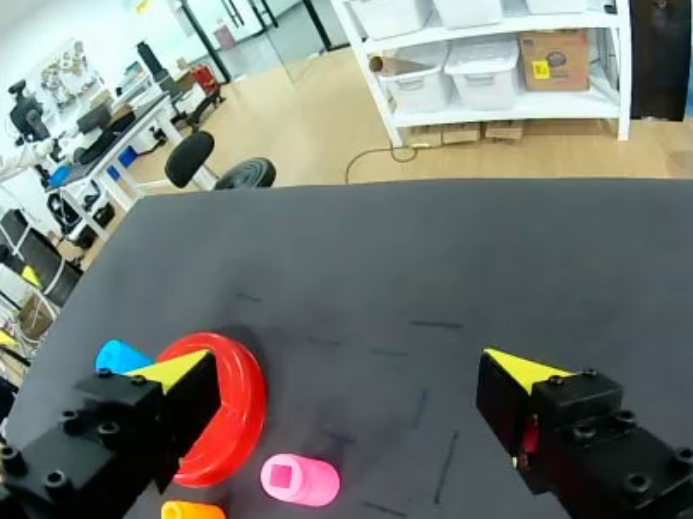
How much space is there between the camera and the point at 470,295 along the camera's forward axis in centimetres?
30.2

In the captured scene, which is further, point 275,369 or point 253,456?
point 275,369

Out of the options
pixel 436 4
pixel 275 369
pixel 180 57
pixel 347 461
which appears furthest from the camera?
pixel 180 57

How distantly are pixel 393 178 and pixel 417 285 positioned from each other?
1339 mm

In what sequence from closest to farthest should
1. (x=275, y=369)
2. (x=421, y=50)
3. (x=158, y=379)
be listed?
(x=158, y=379)
(x=275, y=369)
(x=421, y=50)

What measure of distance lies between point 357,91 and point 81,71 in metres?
3.882

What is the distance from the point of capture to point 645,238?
24.6 centimetres

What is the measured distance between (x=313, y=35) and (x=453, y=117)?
99.75 inches

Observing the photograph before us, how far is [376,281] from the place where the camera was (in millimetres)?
355

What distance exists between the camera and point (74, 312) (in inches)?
23.55

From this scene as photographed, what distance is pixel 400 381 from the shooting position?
28.2 centimetres

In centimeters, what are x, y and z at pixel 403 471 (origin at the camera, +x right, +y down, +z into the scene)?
(4.0, 15.9, 23.4)

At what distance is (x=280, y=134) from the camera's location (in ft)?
7.773

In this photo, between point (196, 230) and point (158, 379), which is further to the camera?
point (196, 230)

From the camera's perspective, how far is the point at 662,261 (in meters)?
0.226

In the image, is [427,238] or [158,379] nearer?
[158,379]

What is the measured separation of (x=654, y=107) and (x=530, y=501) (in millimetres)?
1766

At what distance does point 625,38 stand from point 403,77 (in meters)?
0.952

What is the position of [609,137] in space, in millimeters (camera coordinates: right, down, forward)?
(1124, -500, 1185)

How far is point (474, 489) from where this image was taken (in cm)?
20.4

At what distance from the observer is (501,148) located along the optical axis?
4.656 ft

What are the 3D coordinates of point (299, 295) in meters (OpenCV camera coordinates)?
(-0.051, 0.039, 0.387)

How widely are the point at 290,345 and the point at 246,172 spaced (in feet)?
3.972
